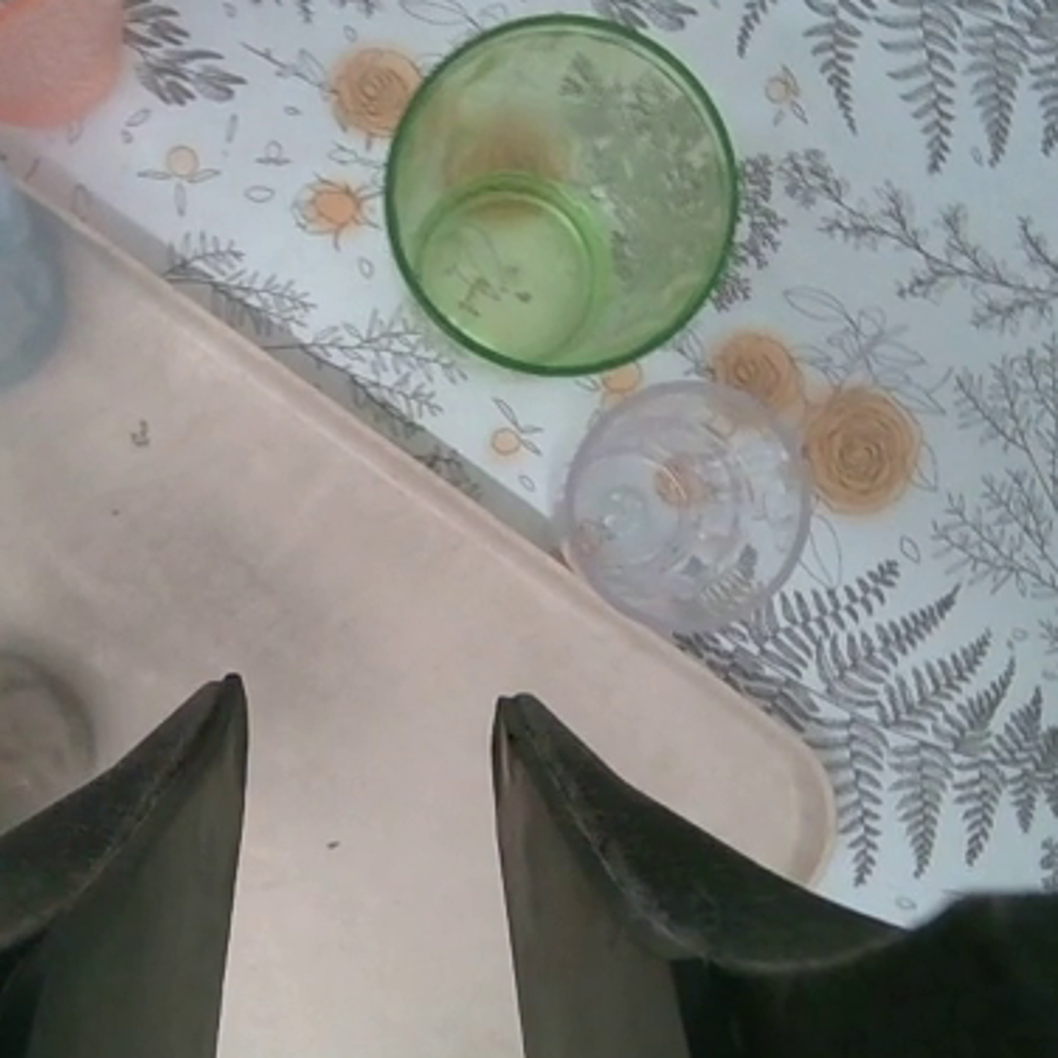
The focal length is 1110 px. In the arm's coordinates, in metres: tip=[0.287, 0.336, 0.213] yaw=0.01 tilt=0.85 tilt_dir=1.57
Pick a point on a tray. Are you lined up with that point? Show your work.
Tray: pixel (406, 606)
Spot straight below the gripper: (368, 625)
Gap right in the image ~ 0.012 m
Gap up in the image ~ 0.006 m
Image right, in the arm's axes = (cos(yaw), sin(yaw)) = (cos(0.01), sin(0.01)) = (1.000, 0.010)
Image up, in the arm's axes = (-sin(yaw), cos(yaw)) = (-0.010, 1.000)
Move = gap right * image right + gap up * image up = 0.012 * (1.000, 0.010) + 0.006 * (-0.010, 1.000) = (0.012, 0.006) m
Target = tip + move = (0.287, 0.336) + (0.012, 0.006) = (0.299, 0.342) m
Distance to move = sqrt(0.012**2 + 0.006**2) = 0.013 m
Lined up (within 0.02 m)? 0.013 < 0.02, so yes
